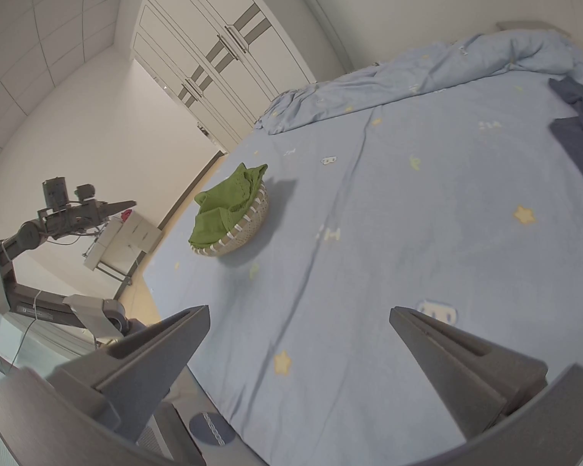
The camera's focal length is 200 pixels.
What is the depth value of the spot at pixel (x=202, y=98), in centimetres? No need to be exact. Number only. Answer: 159
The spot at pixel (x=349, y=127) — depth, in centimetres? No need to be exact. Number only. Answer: 56
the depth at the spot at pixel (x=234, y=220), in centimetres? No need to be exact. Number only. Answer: 44
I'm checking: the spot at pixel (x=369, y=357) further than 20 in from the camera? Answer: no
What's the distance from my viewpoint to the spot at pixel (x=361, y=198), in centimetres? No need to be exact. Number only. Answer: 38
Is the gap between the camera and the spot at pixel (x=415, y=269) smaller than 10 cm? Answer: no
